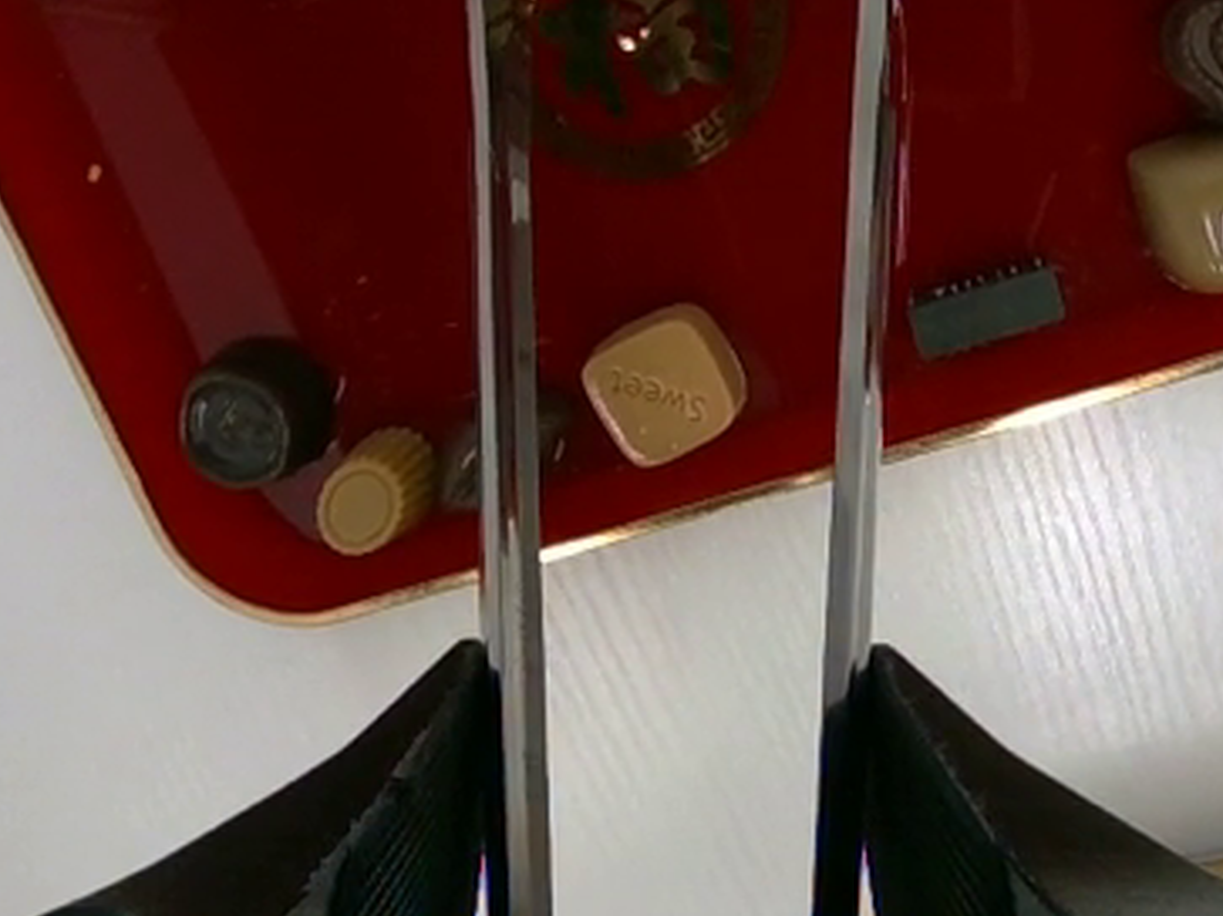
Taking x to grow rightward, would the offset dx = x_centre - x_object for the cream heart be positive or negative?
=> Negative
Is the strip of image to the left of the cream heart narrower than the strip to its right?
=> No
